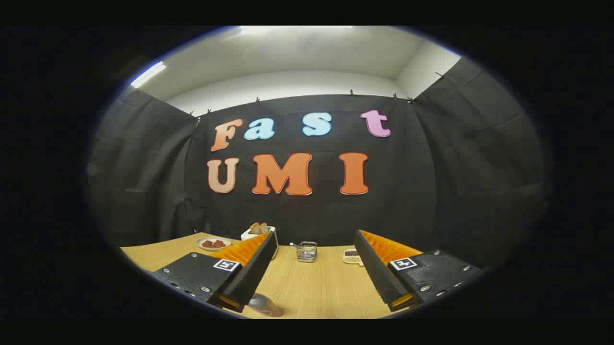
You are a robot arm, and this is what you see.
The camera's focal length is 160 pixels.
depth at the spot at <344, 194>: 869 millimeters.
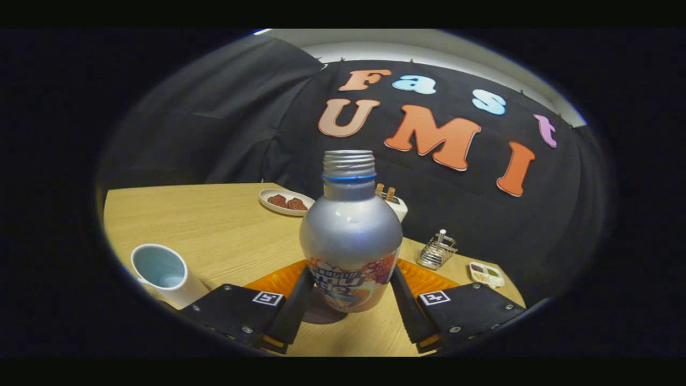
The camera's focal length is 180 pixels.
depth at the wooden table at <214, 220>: 327 millimeters.
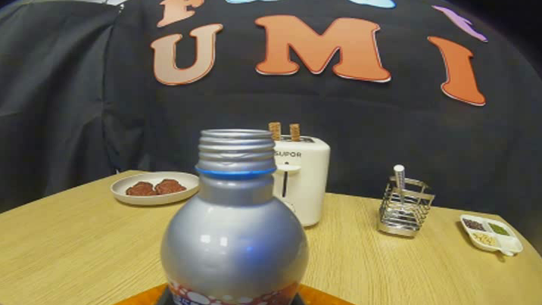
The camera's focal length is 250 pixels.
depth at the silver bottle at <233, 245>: 81 millimeters.
